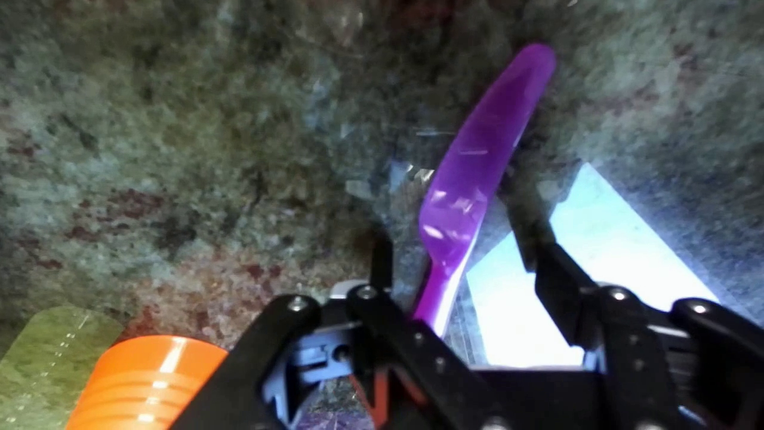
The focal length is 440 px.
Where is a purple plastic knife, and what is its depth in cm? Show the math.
Pixel: (472, 173)
Endpoints: (437, 168), (495, 192)
Size in pixels = sqrt((495 - 437)**2 + (192 - 168)**2) = 63 px
Actual size ~ 2.1 cm
Distance from the camera = focal length * actual size / size in pixels = 440 * 2.1 / 63 = 14.7 cm
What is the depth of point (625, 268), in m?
0.175
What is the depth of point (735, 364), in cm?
10.3
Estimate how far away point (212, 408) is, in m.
0.081
